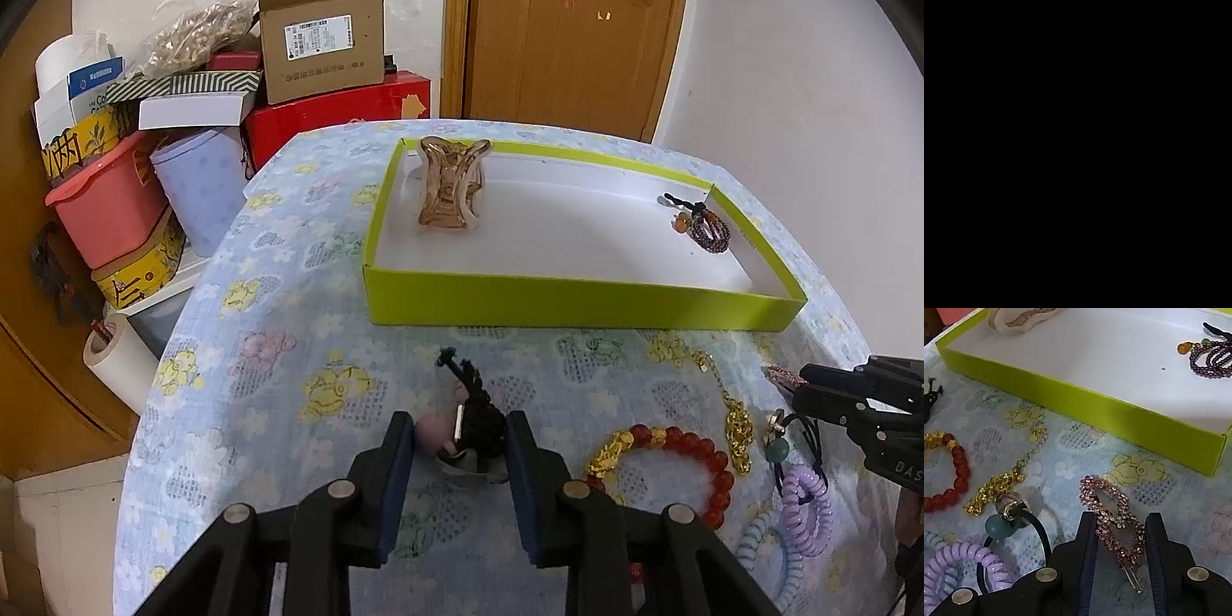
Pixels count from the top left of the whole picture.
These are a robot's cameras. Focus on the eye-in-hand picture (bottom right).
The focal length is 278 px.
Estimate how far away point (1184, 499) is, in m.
0.135
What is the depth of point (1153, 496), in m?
0.138
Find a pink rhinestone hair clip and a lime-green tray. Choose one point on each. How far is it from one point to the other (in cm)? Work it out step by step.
Pink rhinestone hair clip: pixel (1117, 519), depth ≈ 12.6 cm
Lime-green tray: pixel (1121, 414), depth ≈ 14.2 cm
Gap across the image ≈ 5.1 cm
Depth gap = 14.2 - 12.6 = 1.6 cm
Distance = √(gap across the image² + depth gap²) = √(5.1² + 1.6²) = 5.3 cm
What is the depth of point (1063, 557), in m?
0.084
